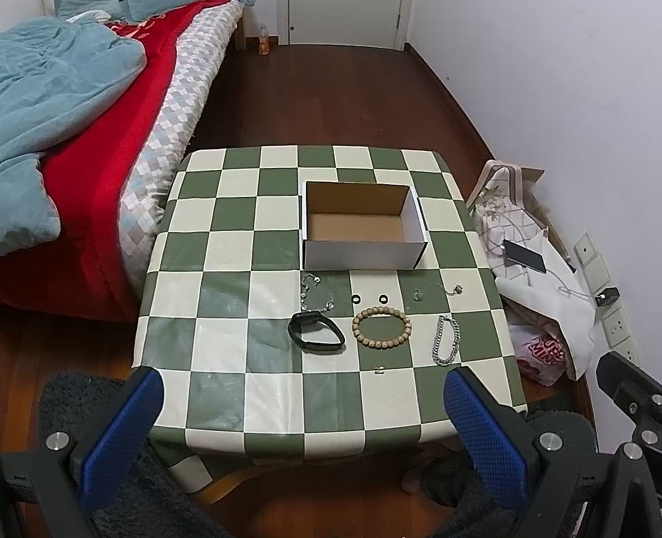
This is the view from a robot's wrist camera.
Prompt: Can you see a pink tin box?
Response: No.

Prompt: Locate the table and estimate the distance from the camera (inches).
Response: (198, 246), 21 inches

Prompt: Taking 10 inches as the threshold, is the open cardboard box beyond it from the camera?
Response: Yes.

